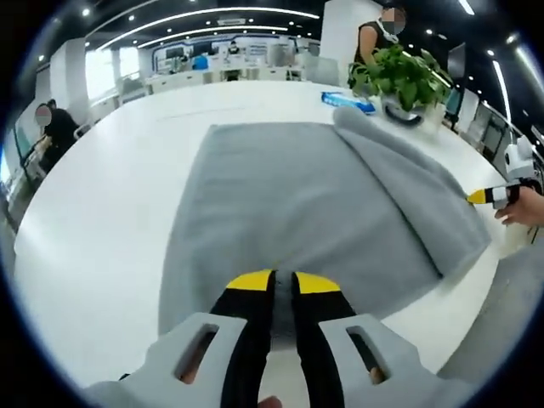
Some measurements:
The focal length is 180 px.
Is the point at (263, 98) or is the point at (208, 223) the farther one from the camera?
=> the point at (263, 98)
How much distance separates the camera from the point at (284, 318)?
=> 0.095m
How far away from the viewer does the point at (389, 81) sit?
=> 0.411m
